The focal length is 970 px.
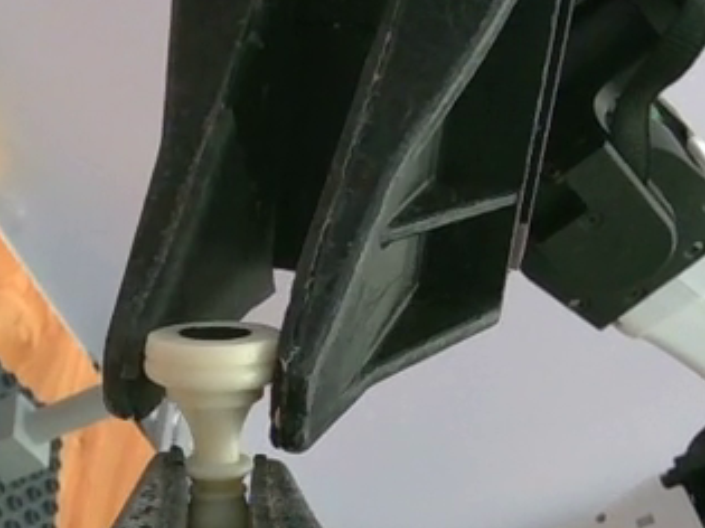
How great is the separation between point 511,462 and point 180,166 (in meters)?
0.77

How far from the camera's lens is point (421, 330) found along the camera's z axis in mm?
180

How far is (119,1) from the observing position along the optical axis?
2.167ft

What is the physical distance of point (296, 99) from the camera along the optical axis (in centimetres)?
18.7

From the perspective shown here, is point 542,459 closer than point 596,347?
No

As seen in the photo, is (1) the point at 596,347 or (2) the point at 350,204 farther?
(1) the point at 596,347

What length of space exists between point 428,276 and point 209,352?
0.236 feet

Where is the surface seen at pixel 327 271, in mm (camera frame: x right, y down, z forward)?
(-4, 1, 136)

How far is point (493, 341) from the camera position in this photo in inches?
31.90

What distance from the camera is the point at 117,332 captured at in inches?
5.36

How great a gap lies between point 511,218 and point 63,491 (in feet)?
1.53

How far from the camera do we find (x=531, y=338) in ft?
2.66

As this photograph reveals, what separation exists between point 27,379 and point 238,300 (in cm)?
47.2

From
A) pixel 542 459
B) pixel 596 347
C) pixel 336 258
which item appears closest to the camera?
pixel 336 258

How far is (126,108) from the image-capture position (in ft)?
2.28

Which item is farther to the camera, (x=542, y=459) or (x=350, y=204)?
(x=542, y=459)

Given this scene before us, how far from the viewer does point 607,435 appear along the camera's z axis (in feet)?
2.83

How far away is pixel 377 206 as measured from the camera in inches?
5.63

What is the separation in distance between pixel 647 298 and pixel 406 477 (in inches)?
22.61

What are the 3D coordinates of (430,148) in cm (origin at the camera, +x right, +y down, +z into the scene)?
(1.3, -1.9, 17.2)

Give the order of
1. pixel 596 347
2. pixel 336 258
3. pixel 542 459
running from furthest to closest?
pixel 542 459 > pixel 596 347 > pixel 336 258

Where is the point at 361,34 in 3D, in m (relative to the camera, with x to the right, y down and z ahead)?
(0.001, -0.042, 0.185)
